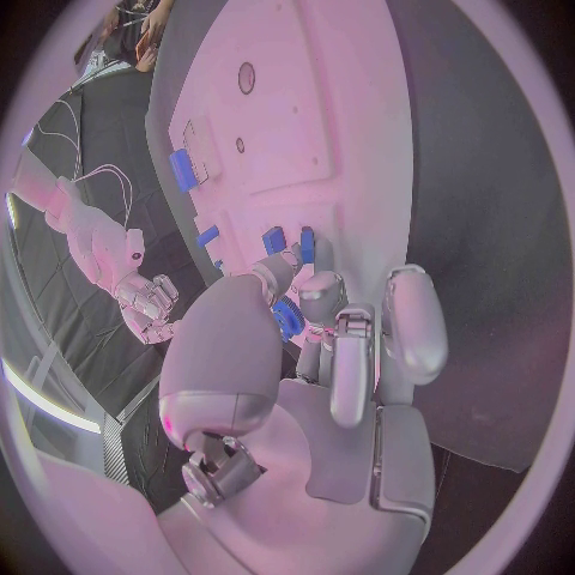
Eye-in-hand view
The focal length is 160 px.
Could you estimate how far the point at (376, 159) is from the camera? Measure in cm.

Estimated at 7.7 centimetres.

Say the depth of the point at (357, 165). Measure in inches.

Estimated at 3.4 inches.

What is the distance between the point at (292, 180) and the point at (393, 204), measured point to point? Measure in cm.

The distance is about 7.6 centimetres.

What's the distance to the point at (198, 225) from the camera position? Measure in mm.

Roughly 335 millimetres.

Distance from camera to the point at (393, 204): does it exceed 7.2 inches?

no

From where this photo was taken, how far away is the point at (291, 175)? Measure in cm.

About 11.8 centimetres.

